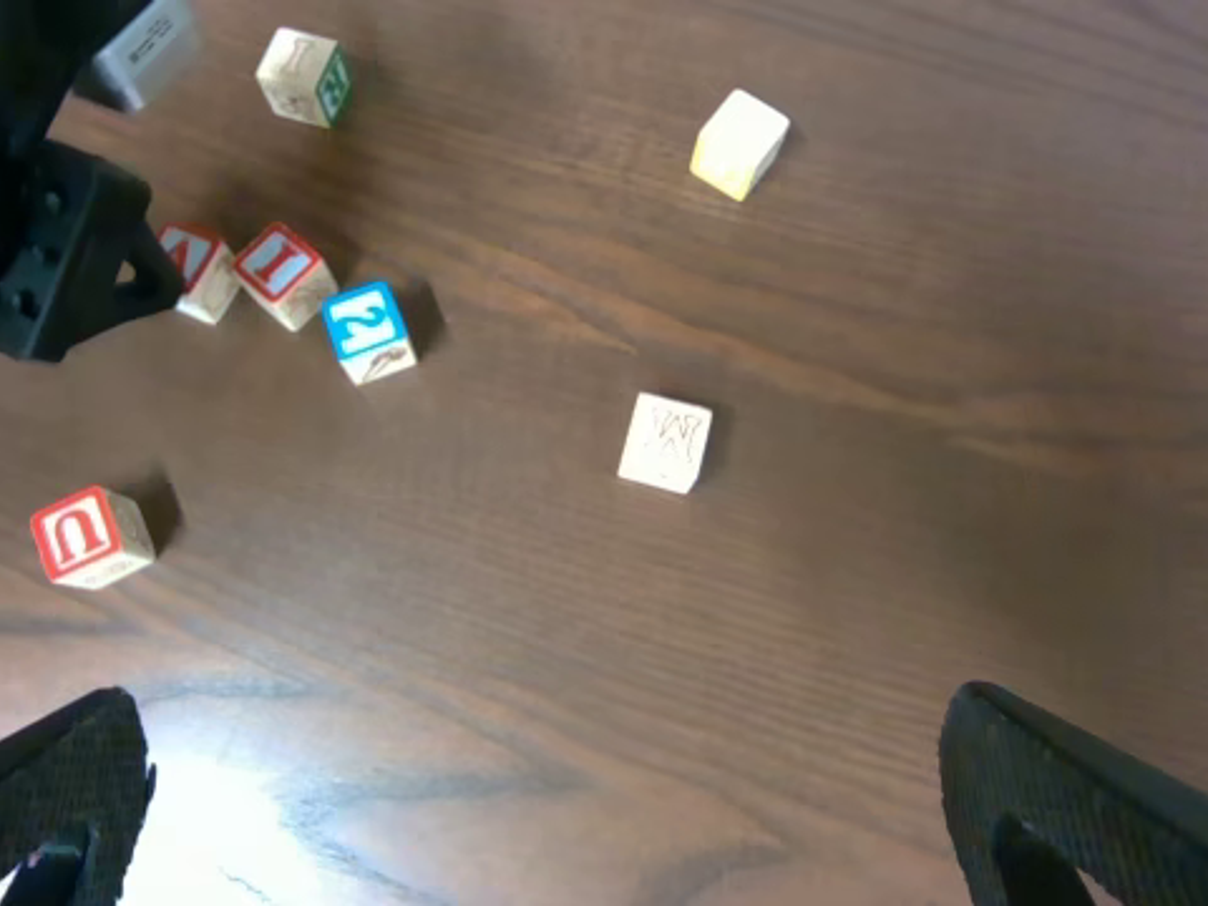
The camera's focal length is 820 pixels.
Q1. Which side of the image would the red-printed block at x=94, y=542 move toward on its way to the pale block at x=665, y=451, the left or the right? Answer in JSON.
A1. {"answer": "right"}

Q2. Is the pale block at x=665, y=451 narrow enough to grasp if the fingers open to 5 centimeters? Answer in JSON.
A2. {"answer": true}

